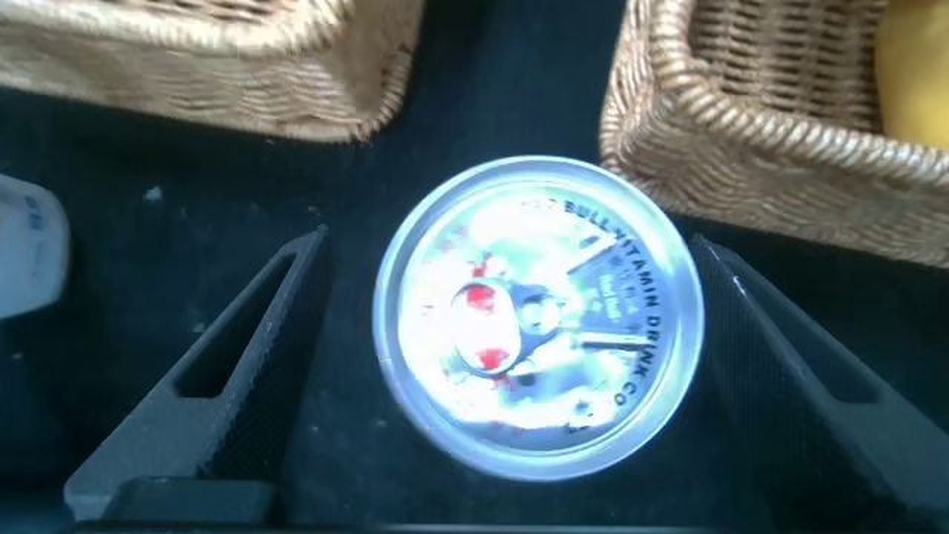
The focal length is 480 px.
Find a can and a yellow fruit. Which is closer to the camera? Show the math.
Can: at (539, 312), depth ≈ 8.9 cm
Yellow fruit: at (914, 24), depth ≈ 14.0 cm
Depths: 8.9 < 14.0
Closer to the camera: can
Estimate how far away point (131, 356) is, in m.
0.179
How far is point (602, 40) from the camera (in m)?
0.185
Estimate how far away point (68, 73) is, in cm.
16.6
